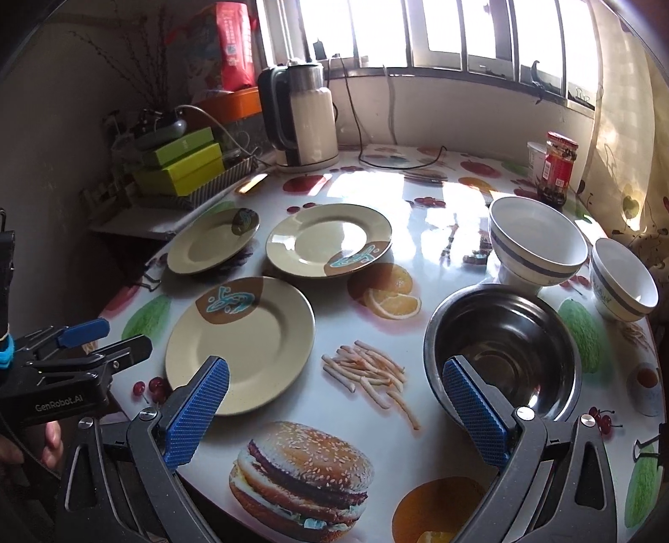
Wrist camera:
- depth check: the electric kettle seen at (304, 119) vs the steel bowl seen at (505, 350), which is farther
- The electric kettle, I'd say.
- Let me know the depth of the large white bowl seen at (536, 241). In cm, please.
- That's 21.4 cm.
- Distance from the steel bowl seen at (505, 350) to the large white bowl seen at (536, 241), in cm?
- Somewhere around 13.0 cm.
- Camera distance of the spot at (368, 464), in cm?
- Maybe 13.4 cm.
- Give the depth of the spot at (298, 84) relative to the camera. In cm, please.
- I'd say 41.0 cm.
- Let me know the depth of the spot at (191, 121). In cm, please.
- The spot at (191, 121) sits about 51.0 cm away.
